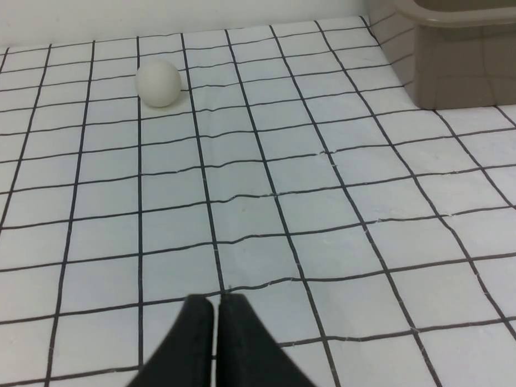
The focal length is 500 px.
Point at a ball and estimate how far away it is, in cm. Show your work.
Pixel: (159, 84)
Edge pixels: (136, 91), (180, 76)
Size in the image = √((180 - 136)² + (91 - 76)²) = 46 px
Actual size ≈ 3.9 cm
Depth = focal length · actual size / size in the image = 500 · 3.9 / 46 = 42.4 cm
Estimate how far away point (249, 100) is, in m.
0.43
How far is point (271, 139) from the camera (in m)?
0.39
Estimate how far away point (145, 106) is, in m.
0.44
